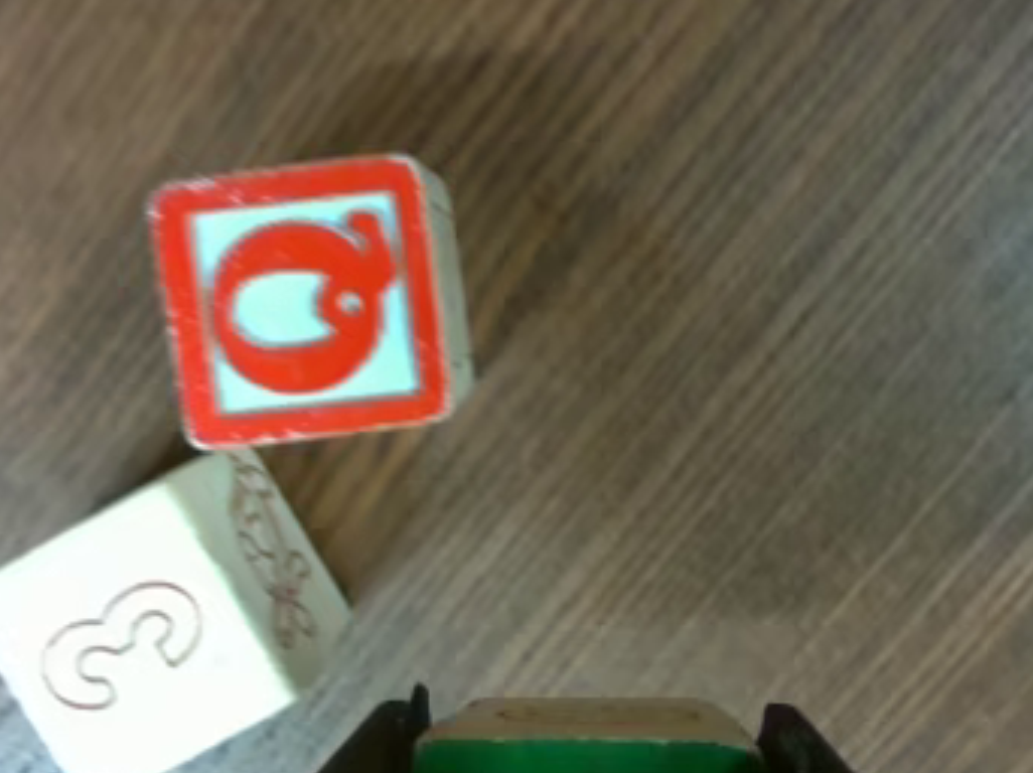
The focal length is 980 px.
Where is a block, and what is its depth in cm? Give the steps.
Position in the image: (155, 626)
Endpoints: (99, 515), (226, 739)
Span in pixels = √((226 − 99)² + (739 − 515)²) = 257 px
Real span ≈ 3.0 cm
Depth = focal length × real span ÷ span in pixels = 980 × 3.0 ÷ 257 = 11.4 cm
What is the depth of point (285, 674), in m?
0.114
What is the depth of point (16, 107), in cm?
13.3
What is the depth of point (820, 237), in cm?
13.9
